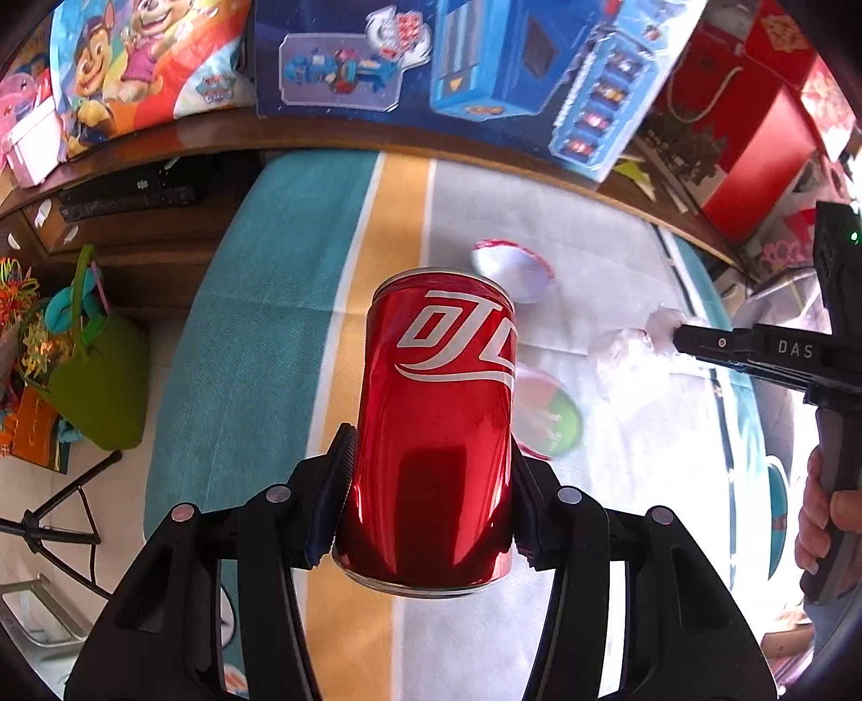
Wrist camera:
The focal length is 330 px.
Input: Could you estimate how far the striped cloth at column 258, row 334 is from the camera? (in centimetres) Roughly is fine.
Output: 19 cm
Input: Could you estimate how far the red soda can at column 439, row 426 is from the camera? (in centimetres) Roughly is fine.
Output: 8 cm
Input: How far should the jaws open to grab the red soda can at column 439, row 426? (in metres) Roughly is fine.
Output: 0.04 m
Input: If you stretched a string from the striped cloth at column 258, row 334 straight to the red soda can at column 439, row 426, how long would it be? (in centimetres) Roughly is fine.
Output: 15 cm
